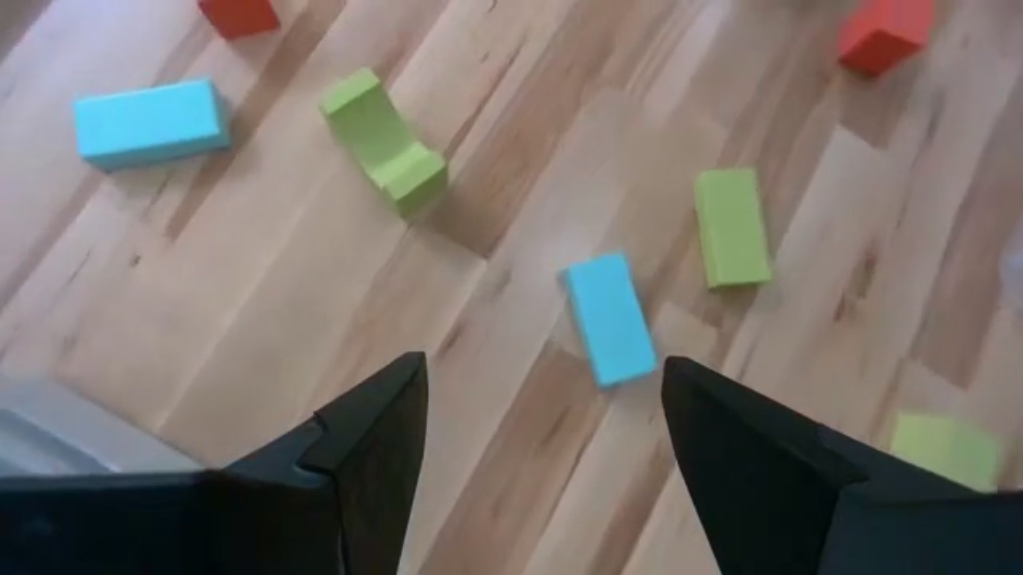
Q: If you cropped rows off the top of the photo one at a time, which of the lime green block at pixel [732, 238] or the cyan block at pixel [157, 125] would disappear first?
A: the cyan block
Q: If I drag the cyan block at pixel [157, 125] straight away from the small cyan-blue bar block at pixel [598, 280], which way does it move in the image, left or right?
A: left
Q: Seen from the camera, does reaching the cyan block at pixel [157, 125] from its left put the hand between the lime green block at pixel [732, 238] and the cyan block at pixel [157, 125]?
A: no
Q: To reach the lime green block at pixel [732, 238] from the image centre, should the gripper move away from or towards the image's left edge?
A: away from
